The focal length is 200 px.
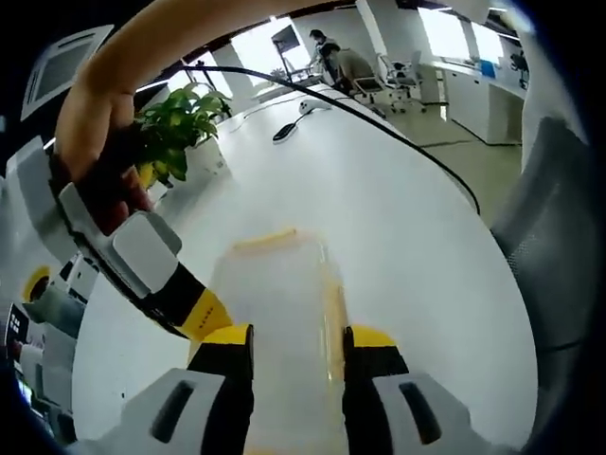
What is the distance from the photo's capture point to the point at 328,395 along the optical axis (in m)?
0.132

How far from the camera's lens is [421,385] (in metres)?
0.047

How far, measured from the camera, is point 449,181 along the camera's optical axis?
23.3 cm

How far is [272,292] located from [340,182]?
201 mm

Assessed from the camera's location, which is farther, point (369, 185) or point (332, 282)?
point (369, 185)

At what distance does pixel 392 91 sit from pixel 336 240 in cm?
340.3

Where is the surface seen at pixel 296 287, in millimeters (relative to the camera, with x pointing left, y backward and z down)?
(3, -217, 59)

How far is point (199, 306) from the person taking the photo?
0.272 feet

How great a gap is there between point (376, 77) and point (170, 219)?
108.16 inches

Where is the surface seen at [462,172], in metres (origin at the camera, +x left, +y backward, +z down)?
(-1.378, -1.206, -0.528)

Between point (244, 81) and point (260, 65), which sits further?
point (244, 81)

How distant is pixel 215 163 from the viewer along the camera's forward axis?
0.485 m

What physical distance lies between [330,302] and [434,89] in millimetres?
3347

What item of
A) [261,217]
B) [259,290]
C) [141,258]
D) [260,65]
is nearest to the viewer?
[141,258]

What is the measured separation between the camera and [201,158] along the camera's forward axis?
1.505 ft

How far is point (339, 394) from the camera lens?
0.425 feet

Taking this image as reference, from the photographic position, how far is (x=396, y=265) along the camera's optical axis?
191 mm

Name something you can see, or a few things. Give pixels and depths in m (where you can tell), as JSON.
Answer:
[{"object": "leafy potted plant", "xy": [180, 133], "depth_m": 0.377}, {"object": "black cable", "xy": [379, 126]}, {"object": "long white counter", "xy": [398, 218], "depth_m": 0.228}, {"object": "grey chair", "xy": [559, 227]}]
